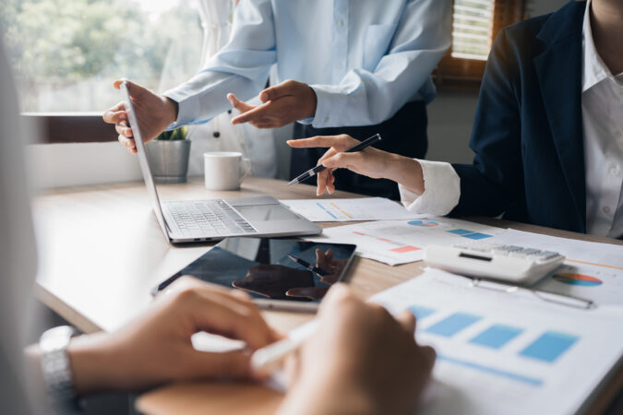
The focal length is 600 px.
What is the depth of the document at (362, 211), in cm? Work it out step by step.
Opposite edges: (280, 200), (427, 216)
Actual span: about 26.8 cm
Span in pixels = sqrt((427 - 280)^2 + (216 - 200)^2) = 148 px
Depth = focal length * actual span / span in pixels = 600 * 26.8 / 148 = 108.6 cm
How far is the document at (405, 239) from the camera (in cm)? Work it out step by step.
Opposite edges: (305, 239), (504, 229)
Actual span: about 30.0 cm
Span in pixels = sqrt((504 - 305)^2 + (239 - 229)^2) = 199 px
Depth = focal length * actual span / span in pixels = 600 * 30.0 / 199 = 90.5 cm
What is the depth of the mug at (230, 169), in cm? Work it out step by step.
Opposite edges: (203, 170), (250, 170)
Actual span: about 10.0 cm
Span in pixels = 250 - 203 = 47 px
Depth = focal length * actual span / span in pixels = 600 * 10.0 / 47 = 127.7 cm
